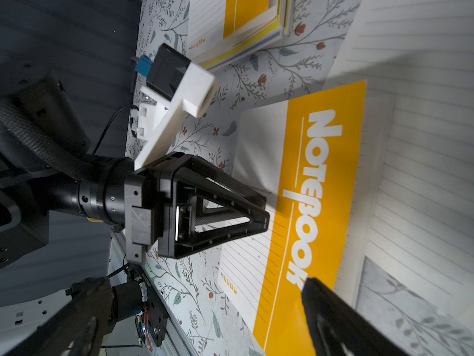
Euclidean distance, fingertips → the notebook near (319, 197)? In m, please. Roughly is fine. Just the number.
0.12

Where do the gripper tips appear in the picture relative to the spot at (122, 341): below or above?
Above

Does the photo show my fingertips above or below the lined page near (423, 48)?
Below

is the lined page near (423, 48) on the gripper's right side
Yep

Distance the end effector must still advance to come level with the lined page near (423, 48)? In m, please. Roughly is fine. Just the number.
0.09

